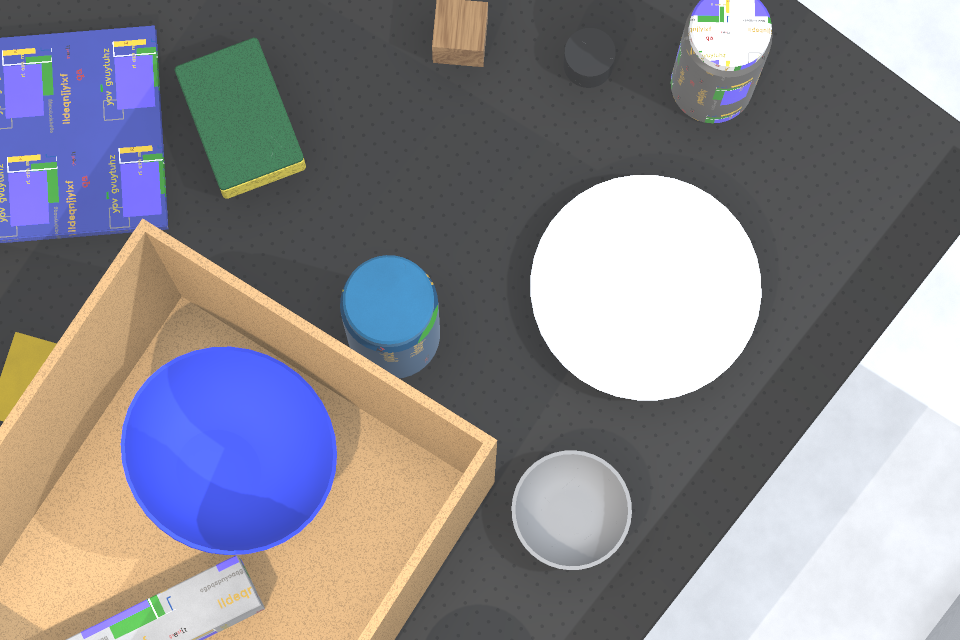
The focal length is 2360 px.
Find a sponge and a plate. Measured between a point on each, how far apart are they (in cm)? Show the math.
Sponge: at (240, 118), depth ≈ 189.5 cm
Plate: at (645, 287), depth ≈ 189.8 cm
Difference in the image plane ≈ 35.3 cm
Depth difference = 189.8 − 189.5 = 0.3 cm
Total distance = √(difference in the image plane² + depth difference²) = √(35.3² + 0.3²) = 35.3 cm
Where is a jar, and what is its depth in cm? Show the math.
Location: (721, 58)
Edges: (679, 47), (761, 69)
Span in pixels = √((761 − 679)² + (69 − 47)²) = 85 px
Actual span ≈ 6.6 cm
Depth = focal length × actual span / span in pixels = 2360 × 6.6 / 85 = 183.2 cm
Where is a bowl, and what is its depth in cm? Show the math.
Location: (571, 510)
Edges: (512, 510), (631, 510)
Span in pixels = 631 − 512 = 119 px
Actual span ≈ 9.3 cm
Depth = focal length × actual span / span in pixels = 2360 × 9.3 / 119 = 184.4 cm
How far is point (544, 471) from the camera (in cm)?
185.4
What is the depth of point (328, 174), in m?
1.920
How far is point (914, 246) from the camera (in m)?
1.909
